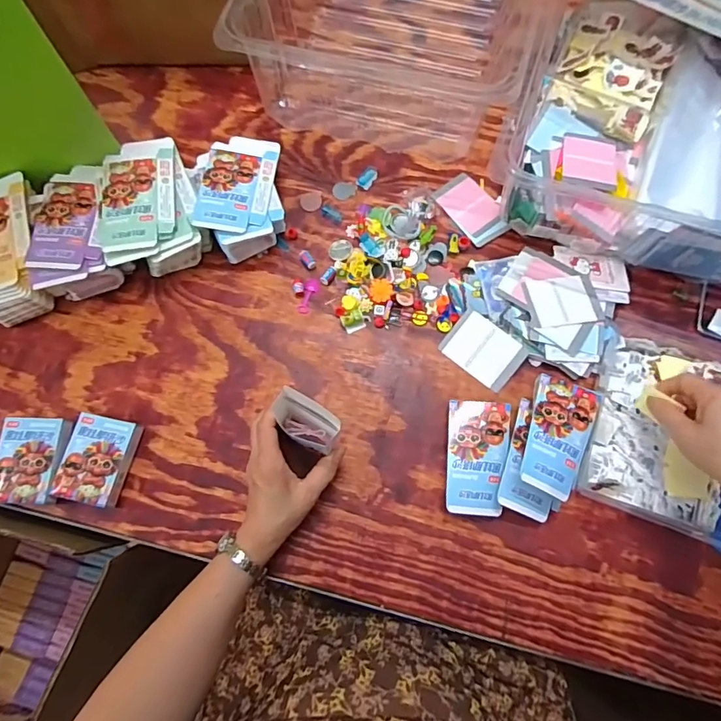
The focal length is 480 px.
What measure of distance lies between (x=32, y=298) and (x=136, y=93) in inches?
13.92

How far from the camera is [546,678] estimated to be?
49.8 cm

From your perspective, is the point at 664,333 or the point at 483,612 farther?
the point at 664,333

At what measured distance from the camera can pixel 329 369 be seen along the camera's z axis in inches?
22.45

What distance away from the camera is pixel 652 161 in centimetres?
58.5

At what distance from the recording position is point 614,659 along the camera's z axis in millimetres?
473

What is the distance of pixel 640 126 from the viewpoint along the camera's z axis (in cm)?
60.1

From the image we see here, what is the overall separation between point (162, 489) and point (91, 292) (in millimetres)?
261

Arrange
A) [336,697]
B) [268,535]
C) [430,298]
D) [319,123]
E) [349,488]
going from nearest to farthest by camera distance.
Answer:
[336,697], [268,535], [349,488], [430,298], [319,123]

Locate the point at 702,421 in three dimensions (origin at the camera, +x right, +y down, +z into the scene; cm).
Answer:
(30.9, 5.5, 43.2)

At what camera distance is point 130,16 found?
0.633 meters

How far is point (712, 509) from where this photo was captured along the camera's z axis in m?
0.482

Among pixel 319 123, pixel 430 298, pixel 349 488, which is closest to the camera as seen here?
pixel 349 488

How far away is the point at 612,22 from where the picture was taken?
0.652 meters

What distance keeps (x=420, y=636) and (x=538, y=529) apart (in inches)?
6.58

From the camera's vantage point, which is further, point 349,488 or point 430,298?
point 430,298

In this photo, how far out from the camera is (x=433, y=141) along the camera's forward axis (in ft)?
2.189

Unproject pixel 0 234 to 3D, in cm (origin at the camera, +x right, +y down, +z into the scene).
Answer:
(-42.9, -15.1, 56.9)

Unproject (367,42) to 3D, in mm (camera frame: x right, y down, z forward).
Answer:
(11, -489, 733)

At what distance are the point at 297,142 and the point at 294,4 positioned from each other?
253 mm

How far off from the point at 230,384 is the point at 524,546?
0.377 metres

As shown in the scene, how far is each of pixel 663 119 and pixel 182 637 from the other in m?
0.769
